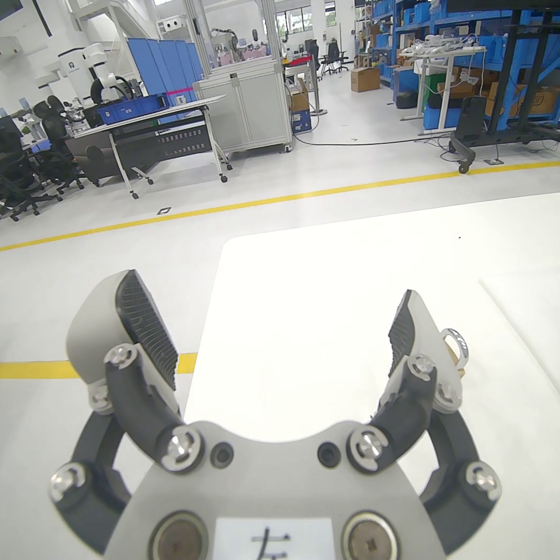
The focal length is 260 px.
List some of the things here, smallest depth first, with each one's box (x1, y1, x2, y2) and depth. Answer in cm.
- silver metal ring: [342, 511, 399, 560]; 4.8 cm
- cardboard box: [485, 82, 560, 118]; 197.8 cm
- blue plastic bin: [98, 93, 170, 124]; 222.6 cm
- white folding table: [400, 46, 486, 135]; 224.9 cm
- blue plastic bin: [423, 104, 461, 130]; 251.2 cm
- blue plastic bin: [414, 2, 430, 23]; 270.2 cm
- cardboard box: [288, 77, 310, 112]; 305.3 cm
- blue plastic bin: [292, 109, 312, 133]; 322.1 cm
- cardboard box: [351, 67, 380, 92]; 429.2 cm
- black office chair: [319, 39, 348, 78]; 536.2 cm

